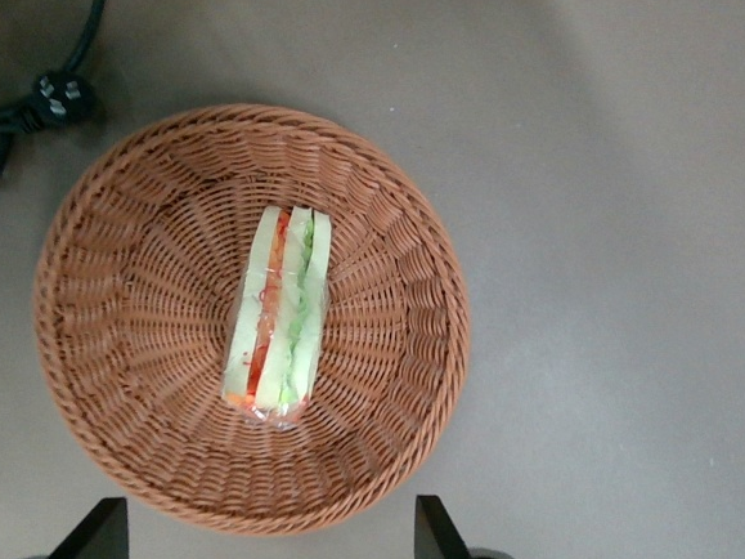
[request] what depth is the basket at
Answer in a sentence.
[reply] The depth is 34.4 cm.
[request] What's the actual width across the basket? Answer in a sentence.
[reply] That'd be about 29.3 cm.
